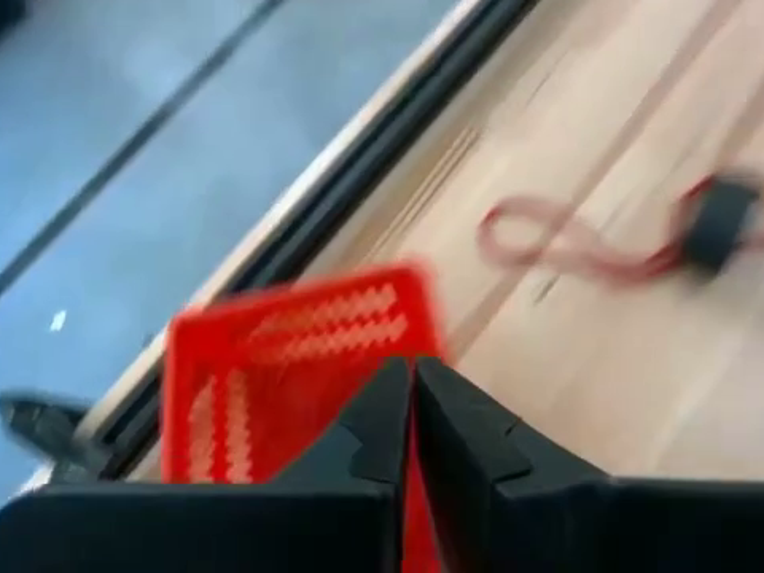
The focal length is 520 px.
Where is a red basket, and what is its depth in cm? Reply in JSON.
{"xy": [277, 352], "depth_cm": 24.2}
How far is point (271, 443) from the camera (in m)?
0.242
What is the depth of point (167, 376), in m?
0.211
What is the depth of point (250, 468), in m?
0.239
